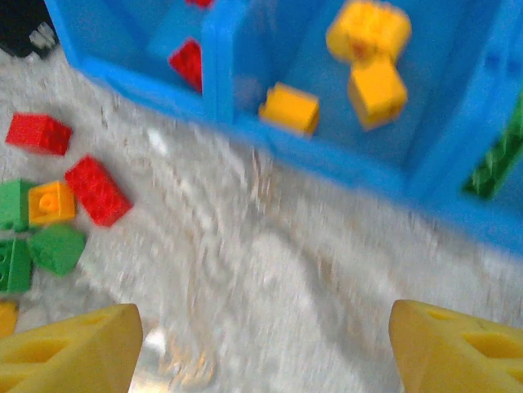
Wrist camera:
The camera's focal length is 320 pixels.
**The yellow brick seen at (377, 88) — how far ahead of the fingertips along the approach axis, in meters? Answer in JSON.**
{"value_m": 0.191}

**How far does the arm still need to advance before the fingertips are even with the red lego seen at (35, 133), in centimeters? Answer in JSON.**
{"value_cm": 22.4}

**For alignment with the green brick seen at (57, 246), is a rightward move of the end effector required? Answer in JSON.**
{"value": false}

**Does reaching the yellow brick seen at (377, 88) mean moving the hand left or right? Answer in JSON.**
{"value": "right"}

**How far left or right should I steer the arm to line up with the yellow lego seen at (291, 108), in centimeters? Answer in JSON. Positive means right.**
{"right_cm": 2.3}

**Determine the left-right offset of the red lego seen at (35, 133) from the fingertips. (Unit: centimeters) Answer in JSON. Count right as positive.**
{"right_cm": -21.2}

